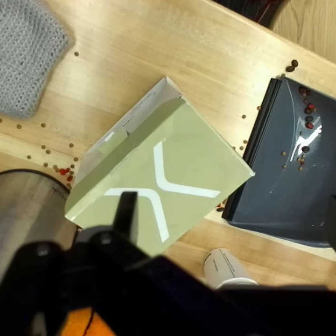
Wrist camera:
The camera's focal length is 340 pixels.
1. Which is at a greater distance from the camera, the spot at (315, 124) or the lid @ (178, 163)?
the spot at (315, 124)
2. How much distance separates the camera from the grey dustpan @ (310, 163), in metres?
0.519 m
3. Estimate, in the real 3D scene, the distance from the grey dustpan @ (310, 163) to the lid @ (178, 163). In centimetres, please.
28.7 cm
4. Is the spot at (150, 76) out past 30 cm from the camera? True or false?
true
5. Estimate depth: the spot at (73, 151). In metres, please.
0.478 m
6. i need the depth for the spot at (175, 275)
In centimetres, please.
8.9 cm
